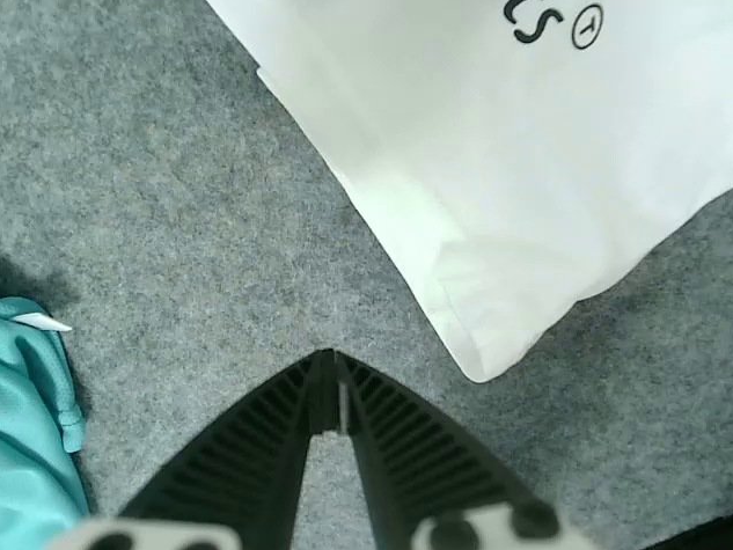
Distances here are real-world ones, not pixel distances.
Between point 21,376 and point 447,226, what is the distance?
0.156 meters

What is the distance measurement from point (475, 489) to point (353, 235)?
113 mm

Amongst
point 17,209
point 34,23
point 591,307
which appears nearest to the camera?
point 34,23

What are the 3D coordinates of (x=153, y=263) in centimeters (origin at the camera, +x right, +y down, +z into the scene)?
(-7.6, -0.4, 18.6)

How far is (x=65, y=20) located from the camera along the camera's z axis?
15.3cm

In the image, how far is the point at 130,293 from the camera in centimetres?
19.1

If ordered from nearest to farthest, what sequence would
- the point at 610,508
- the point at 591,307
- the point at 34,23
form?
1. the point at 34,23
2. the point at 591,307
3. the point at 610,508

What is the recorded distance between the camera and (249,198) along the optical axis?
0.177 meters

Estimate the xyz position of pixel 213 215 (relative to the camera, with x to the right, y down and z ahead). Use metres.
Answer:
(-0.052, -0.020, 0.179)

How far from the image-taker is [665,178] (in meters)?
0.170

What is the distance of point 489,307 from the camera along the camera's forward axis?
16.2cm

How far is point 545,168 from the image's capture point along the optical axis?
0.540 ft

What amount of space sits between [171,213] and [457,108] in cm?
10.0

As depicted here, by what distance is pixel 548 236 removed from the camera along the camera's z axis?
16.6cm

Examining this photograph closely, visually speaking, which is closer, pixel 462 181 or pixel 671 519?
pixel 462 181

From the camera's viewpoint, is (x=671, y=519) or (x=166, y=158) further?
(x=671, y=519)

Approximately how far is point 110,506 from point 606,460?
22.0 centimetres

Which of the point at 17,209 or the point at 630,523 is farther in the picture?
the point at 630,523

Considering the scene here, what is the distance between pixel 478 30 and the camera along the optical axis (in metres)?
0.151

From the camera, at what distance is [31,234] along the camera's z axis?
179 mm

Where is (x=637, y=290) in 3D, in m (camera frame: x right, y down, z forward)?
(0.102, 0.006, 0.197)

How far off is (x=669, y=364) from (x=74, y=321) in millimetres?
232

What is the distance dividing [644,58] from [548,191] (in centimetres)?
4.8
